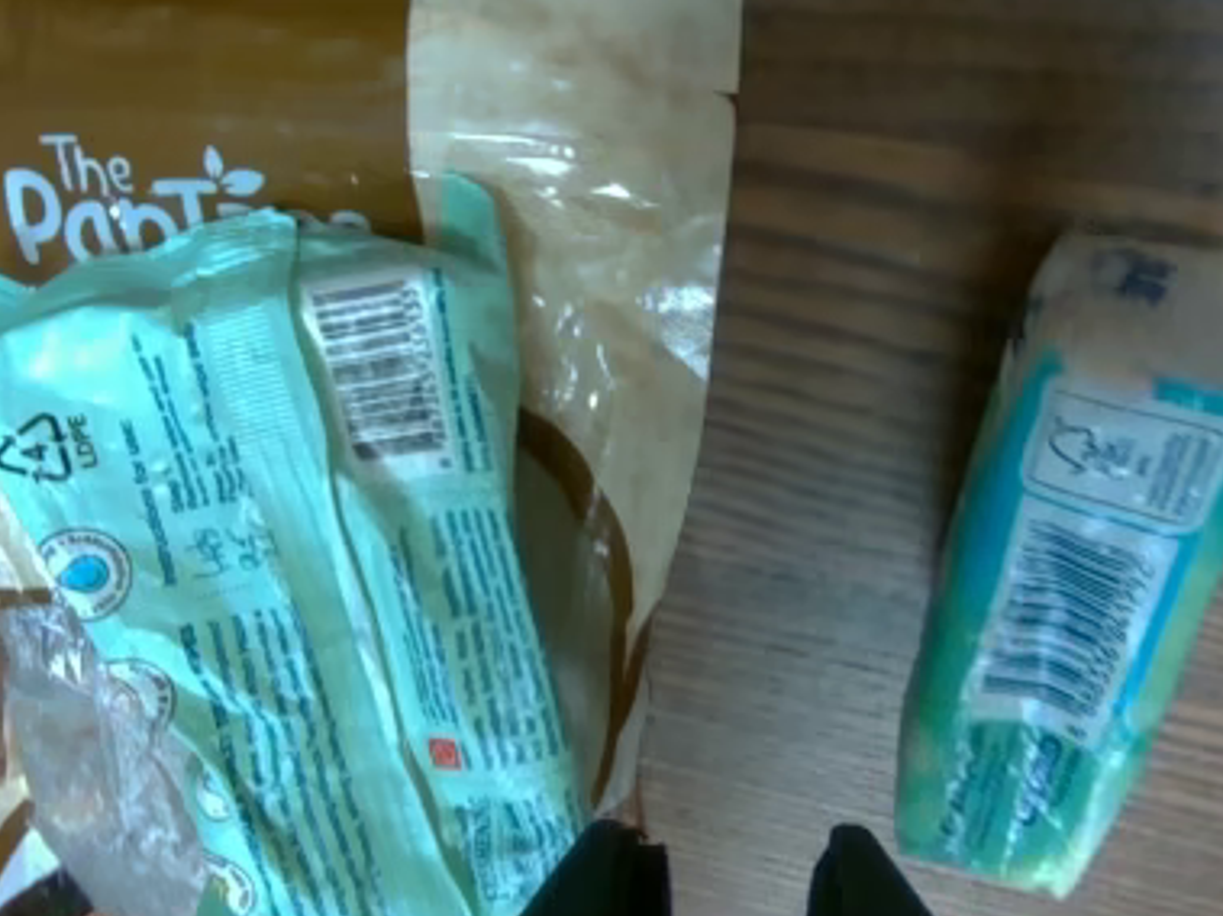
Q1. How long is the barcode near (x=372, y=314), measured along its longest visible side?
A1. 0.9 inches

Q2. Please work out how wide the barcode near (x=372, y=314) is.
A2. 0.5 inches

